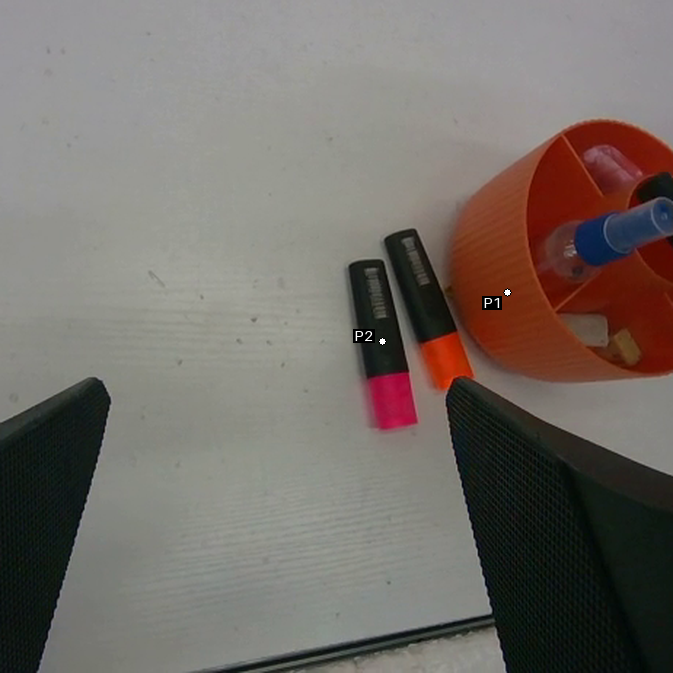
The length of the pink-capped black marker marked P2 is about 10 centimetres.
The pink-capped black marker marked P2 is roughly 3 centimetres across.
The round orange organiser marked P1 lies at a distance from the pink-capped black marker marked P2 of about 8 centimetres.
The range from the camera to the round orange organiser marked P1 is 31 centimetres.
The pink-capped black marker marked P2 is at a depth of 34 centimetres.
